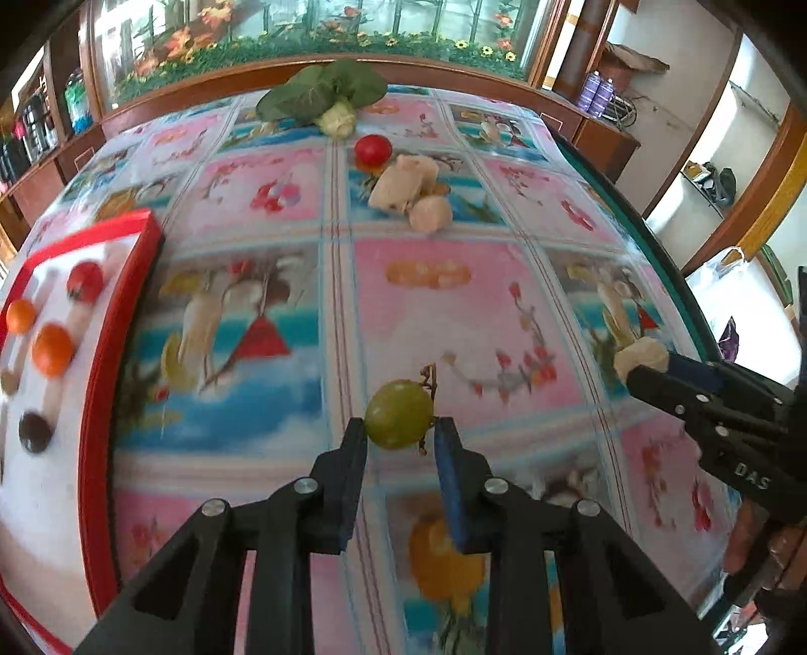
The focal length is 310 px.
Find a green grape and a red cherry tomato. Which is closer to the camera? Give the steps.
Green grape: at (399, 412), depth ≈ 10.8 cm
Red cherry tomato: at (373, 148), depth ≈ 22.6 cm
Depths: 10.8 < 22.6
Closer: green grape
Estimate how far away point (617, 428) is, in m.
0.150
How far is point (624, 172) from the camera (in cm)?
103.8
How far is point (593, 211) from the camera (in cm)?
27.6
